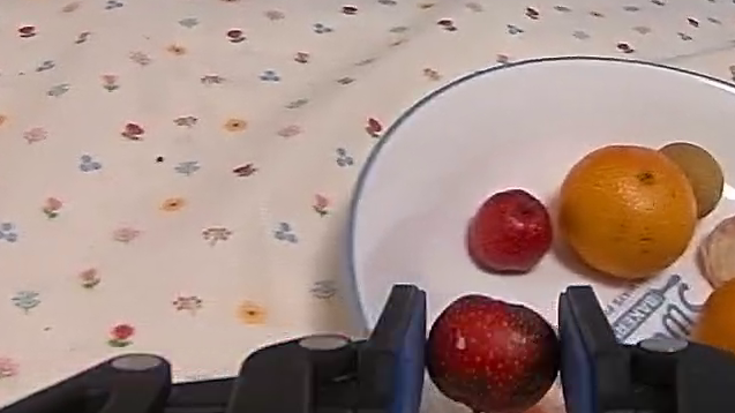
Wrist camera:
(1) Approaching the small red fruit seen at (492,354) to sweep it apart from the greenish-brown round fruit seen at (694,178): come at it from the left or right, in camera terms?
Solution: Right
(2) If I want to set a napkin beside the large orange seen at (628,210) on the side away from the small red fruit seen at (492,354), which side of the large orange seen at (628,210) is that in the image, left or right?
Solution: Right
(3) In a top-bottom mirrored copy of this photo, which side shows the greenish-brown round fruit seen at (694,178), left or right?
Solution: Right
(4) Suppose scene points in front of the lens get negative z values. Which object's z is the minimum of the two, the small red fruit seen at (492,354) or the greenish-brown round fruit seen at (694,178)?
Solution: The greenish-brown round fruit
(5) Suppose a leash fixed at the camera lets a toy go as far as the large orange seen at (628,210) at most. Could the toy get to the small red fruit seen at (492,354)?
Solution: Yes
